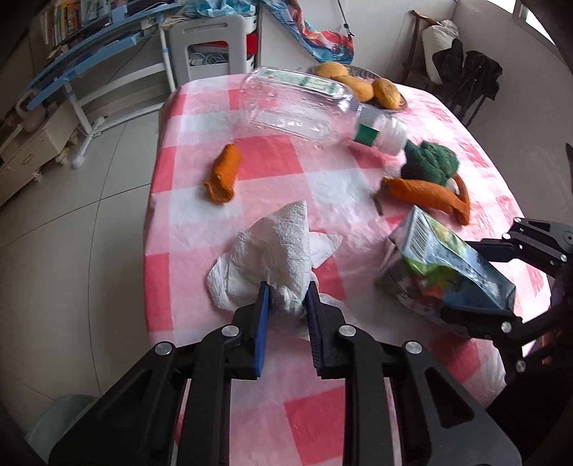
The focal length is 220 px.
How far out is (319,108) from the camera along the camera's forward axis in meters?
0.16

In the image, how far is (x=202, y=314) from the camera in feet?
0.40

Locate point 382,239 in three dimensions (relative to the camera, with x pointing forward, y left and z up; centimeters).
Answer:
(16.1, -7.6, -0.5)

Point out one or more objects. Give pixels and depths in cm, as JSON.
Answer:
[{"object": "crumpled paper towel", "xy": [272, 258], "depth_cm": 12.2}, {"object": "counter", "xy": [201, 108], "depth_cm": 21.8}]

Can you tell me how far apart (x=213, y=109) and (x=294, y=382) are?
27.0cm

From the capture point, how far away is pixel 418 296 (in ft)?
0.37

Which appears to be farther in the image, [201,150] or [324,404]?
[201,150]

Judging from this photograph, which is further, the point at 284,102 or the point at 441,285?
the point at 284,102

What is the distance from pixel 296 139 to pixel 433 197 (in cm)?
14.0

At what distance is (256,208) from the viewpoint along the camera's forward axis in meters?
0.16

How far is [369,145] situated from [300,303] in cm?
16.0

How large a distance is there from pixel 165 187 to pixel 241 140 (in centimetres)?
8.4

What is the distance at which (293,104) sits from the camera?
168 millimetres

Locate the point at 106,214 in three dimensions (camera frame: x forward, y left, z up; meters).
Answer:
(0.623, 0.665, 0.070)

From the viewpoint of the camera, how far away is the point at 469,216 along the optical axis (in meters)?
0.17

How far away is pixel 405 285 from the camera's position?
0.12m

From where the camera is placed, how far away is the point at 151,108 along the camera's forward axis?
90.7 centimetres

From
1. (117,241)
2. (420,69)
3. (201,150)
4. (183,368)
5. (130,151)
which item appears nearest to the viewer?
(183,368)
